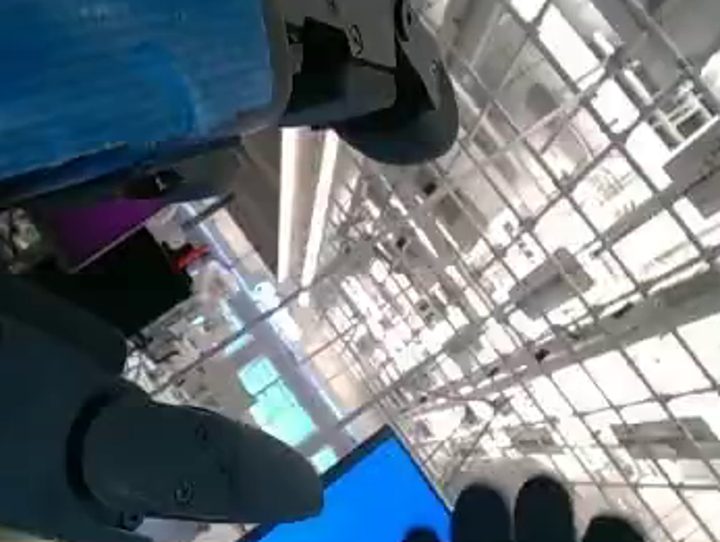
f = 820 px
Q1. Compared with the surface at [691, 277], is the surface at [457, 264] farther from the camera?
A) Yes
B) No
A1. A

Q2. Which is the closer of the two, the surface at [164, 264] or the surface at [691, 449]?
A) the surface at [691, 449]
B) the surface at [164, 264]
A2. B

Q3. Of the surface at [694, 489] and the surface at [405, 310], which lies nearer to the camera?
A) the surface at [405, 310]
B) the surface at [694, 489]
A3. B

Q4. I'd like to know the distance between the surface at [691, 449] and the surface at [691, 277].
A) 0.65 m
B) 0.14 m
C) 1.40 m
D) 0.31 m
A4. C

